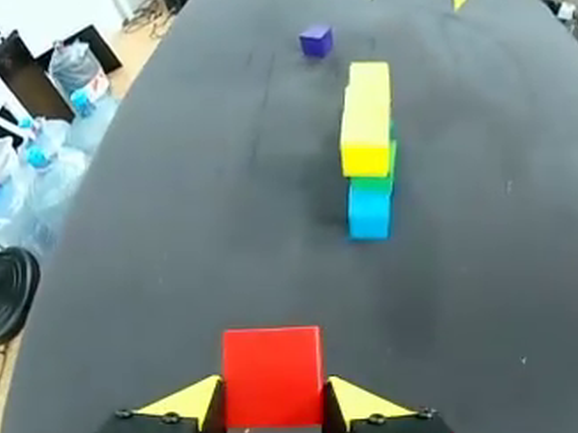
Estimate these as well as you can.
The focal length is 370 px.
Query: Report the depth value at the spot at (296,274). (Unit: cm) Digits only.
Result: 28.7
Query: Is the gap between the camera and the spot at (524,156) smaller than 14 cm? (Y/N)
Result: N.
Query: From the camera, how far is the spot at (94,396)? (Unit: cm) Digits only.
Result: 25.4
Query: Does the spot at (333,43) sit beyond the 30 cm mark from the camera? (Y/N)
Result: Y.
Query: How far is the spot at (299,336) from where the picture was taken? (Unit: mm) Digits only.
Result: 107
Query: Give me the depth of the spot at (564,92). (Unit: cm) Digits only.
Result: 35.0
